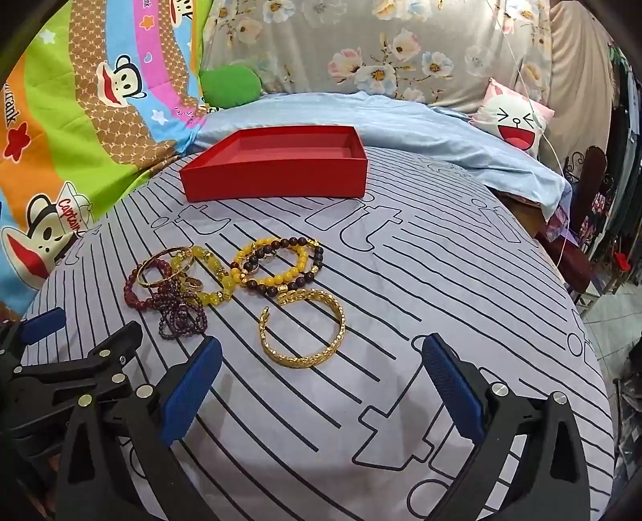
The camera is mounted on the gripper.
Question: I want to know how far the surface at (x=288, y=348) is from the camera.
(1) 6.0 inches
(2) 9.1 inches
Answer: 1

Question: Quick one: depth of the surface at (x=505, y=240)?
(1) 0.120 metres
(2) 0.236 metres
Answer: 2

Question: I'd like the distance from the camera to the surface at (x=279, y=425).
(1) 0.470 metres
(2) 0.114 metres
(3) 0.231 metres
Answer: 2

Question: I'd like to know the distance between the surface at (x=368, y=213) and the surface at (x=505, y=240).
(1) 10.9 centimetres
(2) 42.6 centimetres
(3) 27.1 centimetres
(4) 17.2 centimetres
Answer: 4

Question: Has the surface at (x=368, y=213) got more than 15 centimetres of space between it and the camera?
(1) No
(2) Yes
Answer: 2

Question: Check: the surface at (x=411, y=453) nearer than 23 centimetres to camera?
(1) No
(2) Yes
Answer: 2

